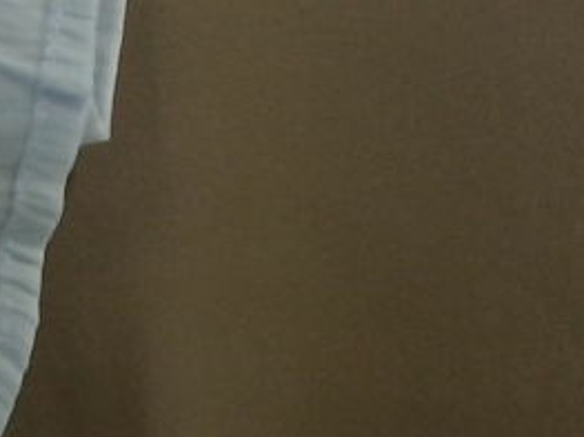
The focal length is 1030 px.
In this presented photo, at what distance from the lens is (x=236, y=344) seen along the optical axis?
20.5 cm

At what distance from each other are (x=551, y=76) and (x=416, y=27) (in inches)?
1.42

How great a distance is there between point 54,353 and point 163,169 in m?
0.042

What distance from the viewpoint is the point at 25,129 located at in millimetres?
188

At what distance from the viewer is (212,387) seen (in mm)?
202

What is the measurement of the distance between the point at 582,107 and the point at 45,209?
13.0 centimetres

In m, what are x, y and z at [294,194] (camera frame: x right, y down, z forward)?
(0.000, -0.005, 0.214)

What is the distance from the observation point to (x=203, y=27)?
0.211m

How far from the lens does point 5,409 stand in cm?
18.3

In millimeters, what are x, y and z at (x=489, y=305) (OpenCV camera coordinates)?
(42, 18, 231)

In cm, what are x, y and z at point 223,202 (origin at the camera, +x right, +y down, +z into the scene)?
(-1.4, -0.3, 20.7)

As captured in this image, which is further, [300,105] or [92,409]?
[300,105]

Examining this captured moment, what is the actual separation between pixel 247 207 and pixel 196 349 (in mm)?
31

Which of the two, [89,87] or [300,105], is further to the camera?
[300,105]

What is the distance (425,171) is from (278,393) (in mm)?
59

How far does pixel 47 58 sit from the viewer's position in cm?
18.9

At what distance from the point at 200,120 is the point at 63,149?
31 millimetres

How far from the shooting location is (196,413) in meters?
0.200

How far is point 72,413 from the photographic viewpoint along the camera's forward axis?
0.189m

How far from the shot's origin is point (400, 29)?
231 mm

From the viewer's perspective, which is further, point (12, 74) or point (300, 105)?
point (300, 105)
